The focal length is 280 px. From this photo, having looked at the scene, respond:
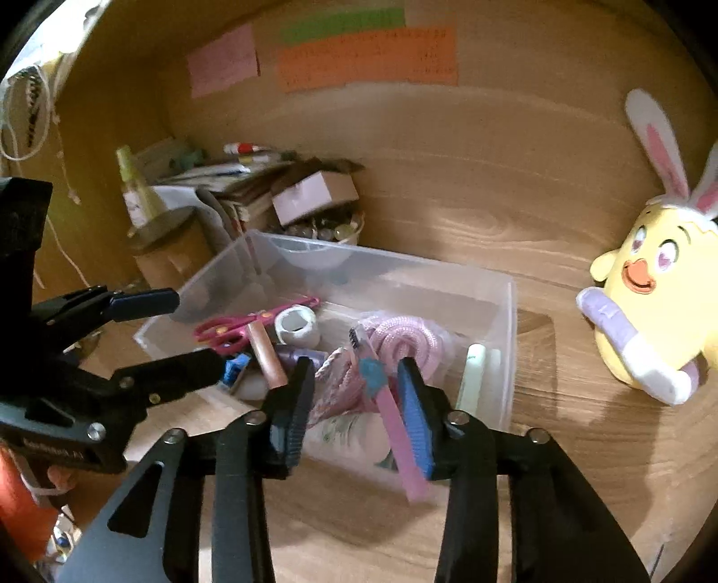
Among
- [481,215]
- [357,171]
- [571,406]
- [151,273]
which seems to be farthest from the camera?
[357,171]

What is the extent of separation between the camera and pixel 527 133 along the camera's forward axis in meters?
0.193

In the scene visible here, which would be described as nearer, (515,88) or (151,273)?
(515,88)

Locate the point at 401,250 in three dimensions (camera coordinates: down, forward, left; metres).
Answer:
(-0.060, 0.347, -0.060)

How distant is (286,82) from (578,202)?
357 mm

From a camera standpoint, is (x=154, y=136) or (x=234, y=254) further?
(x=154, y=136)

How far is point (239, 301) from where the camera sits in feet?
0.886

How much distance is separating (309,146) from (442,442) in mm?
334

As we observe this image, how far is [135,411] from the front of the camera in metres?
0.074

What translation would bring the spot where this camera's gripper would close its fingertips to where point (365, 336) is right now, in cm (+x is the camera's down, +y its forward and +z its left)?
(-0.8, 7.7, -0.8)

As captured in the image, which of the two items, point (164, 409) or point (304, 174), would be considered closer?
point (164, 409)

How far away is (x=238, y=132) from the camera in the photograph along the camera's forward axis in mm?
319

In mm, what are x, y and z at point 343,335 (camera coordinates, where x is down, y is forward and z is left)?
(35, 253, 10)

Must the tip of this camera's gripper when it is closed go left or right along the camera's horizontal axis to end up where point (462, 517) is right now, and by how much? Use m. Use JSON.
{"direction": "right", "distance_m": 0.023}

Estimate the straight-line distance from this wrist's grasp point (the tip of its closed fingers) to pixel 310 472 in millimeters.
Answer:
98

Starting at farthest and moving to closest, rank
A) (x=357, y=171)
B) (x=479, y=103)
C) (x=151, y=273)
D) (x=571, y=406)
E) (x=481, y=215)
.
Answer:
(x=357, y=171), (x=481, y=215), (x=151, y=273), (x=479, y=103), (x=571, y=406)

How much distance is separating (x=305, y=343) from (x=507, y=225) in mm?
245

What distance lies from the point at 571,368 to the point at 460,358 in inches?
4.72

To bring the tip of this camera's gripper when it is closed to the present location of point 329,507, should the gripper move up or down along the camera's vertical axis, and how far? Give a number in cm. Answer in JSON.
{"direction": "down", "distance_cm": 10.3}

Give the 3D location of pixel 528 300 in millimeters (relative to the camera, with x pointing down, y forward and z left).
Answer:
(3, 265, -194)

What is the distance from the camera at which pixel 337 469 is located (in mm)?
165

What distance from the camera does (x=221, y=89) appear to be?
0.278m

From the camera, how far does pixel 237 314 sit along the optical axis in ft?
0.872

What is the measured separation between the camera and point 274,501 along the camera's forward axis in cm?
14.7

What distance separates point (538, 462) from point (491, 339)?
163 mm

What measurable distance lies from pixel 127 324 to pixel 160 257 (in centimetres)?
17.1

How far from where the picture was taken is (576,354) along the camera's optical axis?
20.2cm
